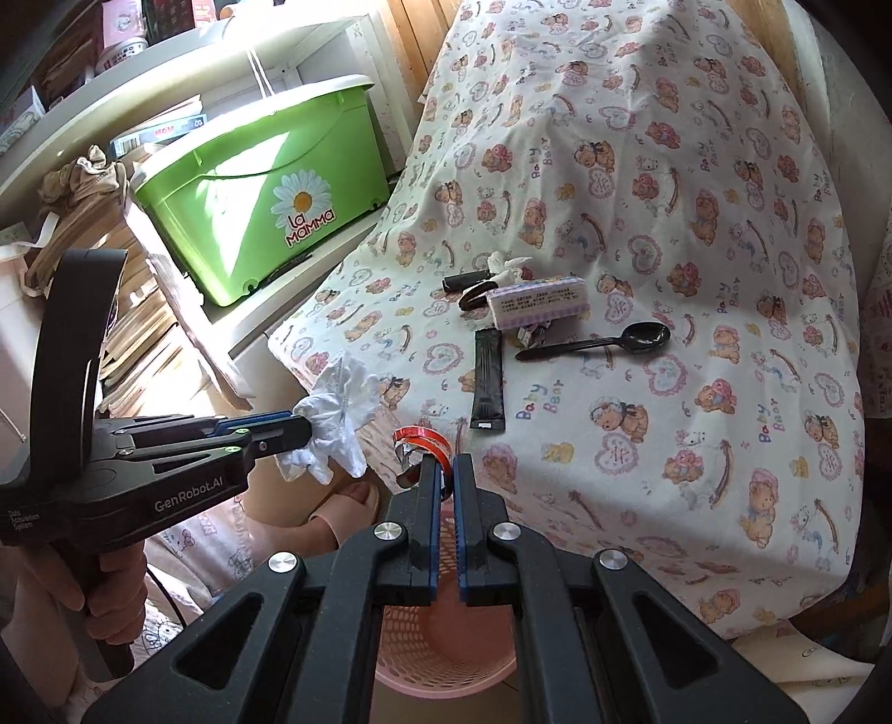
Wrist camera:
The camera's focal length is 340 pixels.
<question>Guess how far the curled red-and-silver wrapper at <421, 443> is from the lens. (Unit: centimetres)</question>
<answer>12.0 cm.</answer>
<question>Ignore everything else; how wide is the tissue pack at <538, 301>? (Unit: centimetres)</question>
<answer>3.1 cm.</answer>
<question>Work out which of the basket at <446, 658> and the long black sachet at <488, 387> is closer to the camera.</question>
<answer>The long black sachet.</answer>
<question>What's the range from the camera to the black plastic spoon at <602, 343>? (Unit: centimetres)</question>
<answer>22.6 cm.</answer>
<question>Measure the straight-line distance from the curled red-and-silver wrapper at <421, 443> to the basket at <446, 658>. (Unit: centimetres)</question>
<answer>50.2 cm.</answer>
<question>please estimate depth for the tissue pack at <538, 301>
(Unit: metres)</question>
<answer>0.235 m.</answer>
